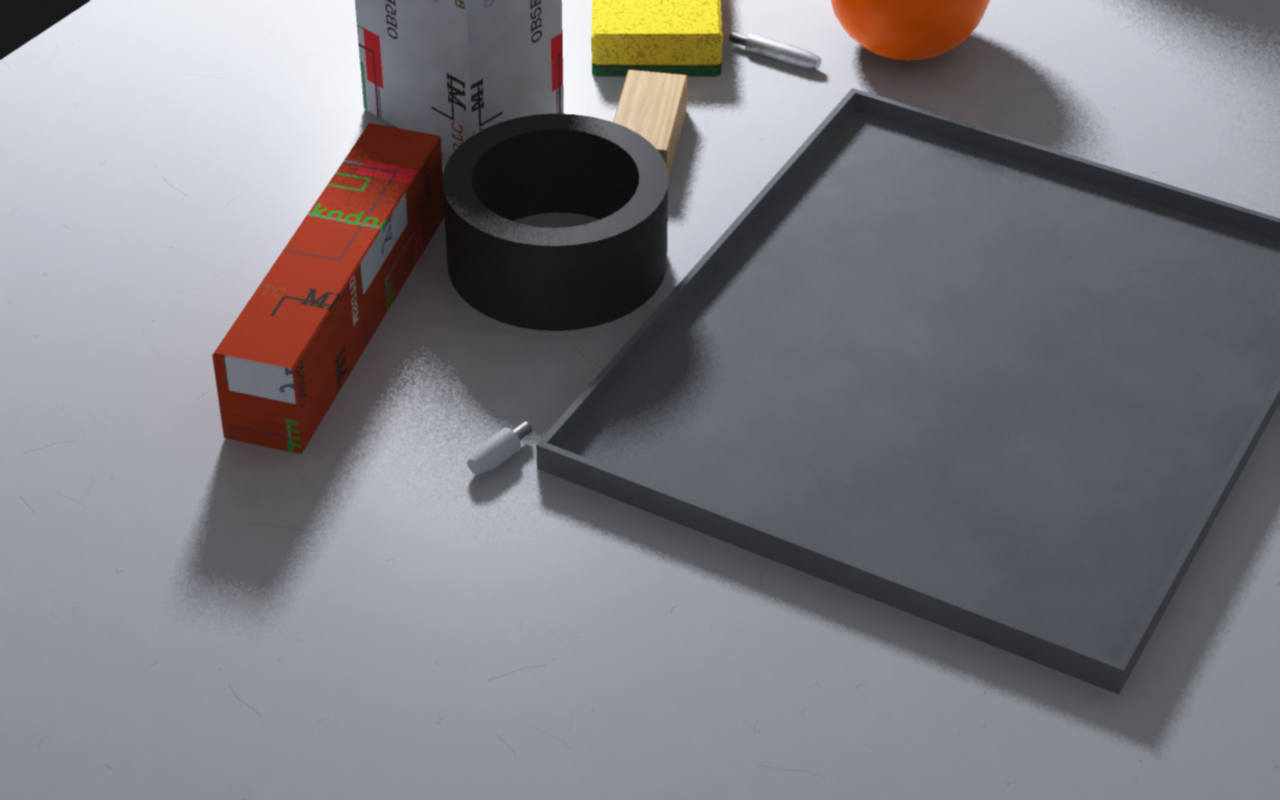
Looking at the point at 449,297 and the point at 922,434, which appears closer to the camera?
the point at 922,434

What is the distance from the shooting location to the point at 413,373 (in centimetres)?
107.9

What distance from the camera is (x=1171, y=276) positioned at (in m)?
1.129

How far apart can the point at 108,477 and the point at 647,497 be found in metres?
0.227

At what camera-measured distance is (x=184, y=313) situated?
1.109 metres

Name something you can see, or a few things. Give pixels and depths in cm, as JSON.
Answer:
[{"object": "tray", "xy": [954, 383], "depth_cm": 107.1}]

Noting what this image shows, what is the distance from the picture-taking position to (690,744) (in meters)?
0.917

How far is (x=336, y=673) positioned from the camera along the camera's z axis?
94.4 centimetres

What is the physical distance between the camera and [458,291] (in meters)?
1.120

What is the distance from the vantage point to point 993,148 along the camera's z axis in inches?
47.26

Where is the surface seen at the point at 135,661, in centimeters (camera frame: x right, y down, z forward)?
(-19.5, 10.1, 94.8)

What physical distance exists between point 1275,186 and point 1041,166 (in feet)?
0.371

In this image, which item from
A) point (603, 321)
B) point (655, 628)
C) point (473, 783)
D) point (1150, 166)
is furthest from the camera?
point (1150, 166)

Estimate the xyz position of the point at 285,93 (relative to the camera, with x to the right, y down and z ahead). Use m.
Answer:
(-0.180, -0.156, 1.244)

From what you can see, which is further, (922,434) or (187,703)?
(922,434)

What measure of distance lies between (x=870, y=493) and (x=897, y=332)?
107 mm

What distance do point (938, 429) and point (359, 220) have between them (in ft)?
0.887

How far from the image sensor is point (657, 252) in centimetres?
111.0
